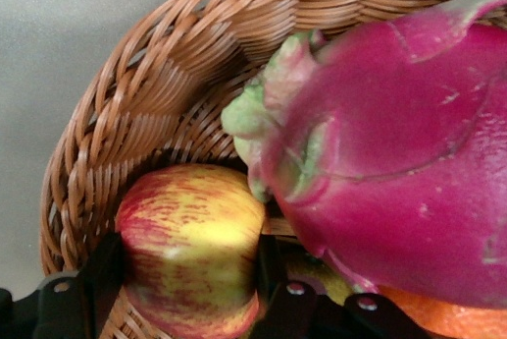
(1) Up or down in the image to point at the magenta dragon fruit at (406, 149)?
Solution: up
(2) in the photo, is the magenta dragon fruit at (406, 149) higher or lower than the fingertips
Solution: higher
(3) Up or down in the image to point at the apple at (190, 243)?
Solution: up
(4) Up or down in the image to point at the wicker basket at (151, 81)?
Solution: up
